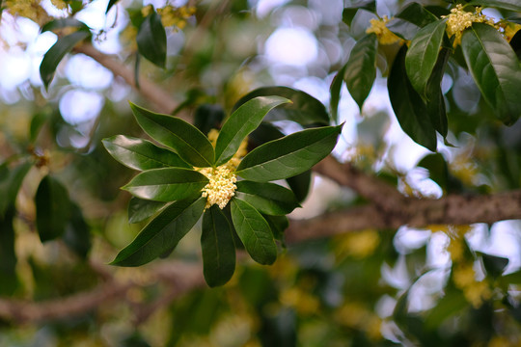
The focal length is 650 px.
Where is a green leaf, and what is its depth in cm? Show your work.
Pixel: (409, 105)
Edge pixels: (395, 58), (432, 150)
Apparent span = √((432 - 395)² + (150 - 58)²) = 99 px
Real span ≈ 9.5 cm
Depth = focal length · real span / apparent span = 650 · 9.5 / 99 = 62.4 cm
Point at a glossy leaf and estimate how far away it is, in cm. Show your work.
Pixel: (288, 154)
Edge pixels: (236, 173), (341, 130)
Apparent span = √((341 - 236)² + (173 - 130)²) = 113 px
Real span ≈ 9.2 cm
Depth = focal length · real span / apparent span = 650 · 9.2 / 113 = 52.9 cm
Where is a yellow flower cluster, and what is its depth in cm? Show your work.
Pixel: (463, 21)
Edge pixels: (447, 27), (485, 15)
Apparent span = √((485 - 447)² + (27 - 15)²) = 40 px
Real span ≈ 3.4 cm
Depth = focal length · real span / apparent span = 650 · 3.4 / 40 = 55.2 cm
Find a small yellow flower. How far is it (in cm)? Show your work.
Pixel: (382, 31)
Edge pixels: (370, 19), (397, 41)
Apparent span = √((397 - 370)² + (41 - 19)²) = 35 px
Real span ≈ 3.3 cm
Depth = focal length · real span / apparent span = 650 · 3.3 / 35 = 61.3 cm
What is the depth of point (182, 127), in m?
0.543
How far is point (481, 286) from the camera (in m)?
0.830
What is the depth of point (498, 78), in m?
0.521
